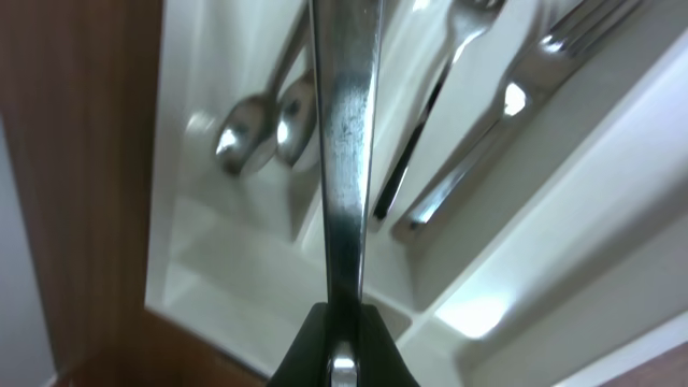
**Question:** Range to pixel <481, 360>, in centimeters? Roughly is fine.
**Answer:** About 30 cm.

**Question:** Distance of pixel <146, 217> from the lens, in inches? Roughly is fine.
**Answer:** About 14 in.

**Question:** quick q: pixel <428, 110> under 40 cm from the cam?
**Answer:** Yes.

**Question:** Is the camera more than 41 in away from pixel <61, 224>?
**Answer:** No.

